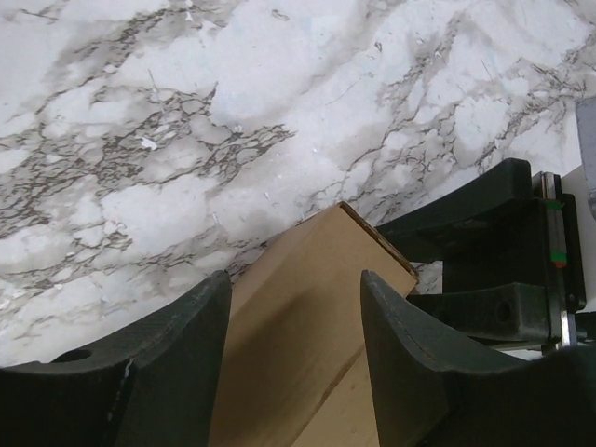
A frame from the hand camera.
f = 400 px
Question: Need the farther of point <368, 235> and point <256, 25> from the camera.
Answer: point <256, 25>

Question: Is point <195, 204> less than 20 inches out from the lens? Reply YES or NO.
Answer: YES

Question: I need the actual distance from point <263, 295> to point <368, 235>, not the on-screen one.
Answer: 2.1 inches

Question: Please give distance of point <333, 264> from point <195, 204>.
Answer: 4.3 inches

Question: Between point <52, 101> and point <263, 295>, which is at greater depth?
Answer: point <52, 101>

